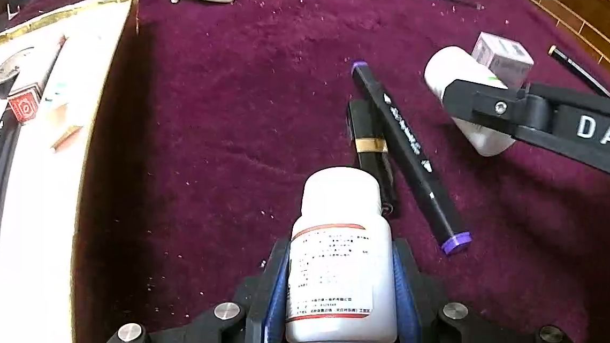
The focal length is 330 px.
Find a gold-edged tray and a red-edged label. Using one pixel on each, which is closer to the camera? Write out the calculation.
Gold-edged tray: pixel (91, 50), depth ≈ 20.0 cm
Red-edged label: pixel (341, 275), depth ≈ 9.1 cm
Depths: 9.1 < 20.0
Closer to the camera: red-edged label
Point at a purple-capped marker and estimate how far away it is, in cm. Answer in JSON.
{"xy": [409, 152], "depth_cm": 17.2}
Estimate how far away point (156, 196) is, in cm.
14.6
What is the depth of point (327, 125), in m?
0.20
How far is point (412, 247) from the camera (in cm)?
15.0
